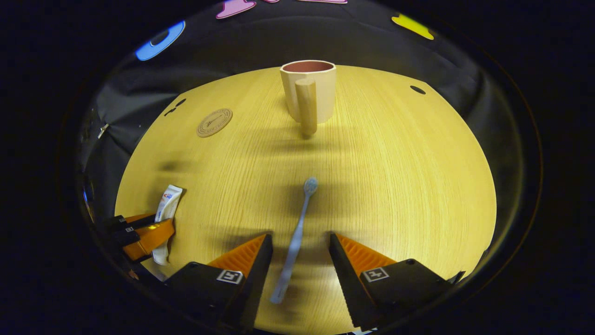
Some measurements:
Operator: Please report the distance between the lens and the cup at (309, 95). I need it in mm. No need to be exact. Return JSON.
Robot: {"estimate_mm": 137}
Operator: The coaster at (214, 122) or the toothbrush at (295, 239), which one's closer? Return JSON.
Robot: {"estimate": "toothbrush"}
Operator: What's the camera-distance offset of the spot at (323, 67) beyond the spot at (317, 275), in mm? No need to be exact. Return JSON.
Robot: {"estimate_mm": 51}
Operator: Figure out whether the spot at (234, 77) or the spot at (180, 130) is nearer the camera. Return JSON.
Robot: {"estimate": "spot at (180, 130)"}
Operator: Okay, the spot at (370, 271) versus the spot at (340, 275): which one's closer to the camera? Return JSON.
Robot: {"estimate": "spot at (370, 271)"}
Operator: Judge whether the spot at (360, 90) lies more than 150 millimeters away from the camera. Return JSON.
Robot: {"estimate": true}
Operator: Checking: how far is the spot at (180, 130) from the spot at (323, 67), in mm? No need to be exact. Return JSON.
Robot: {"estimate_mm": 374}
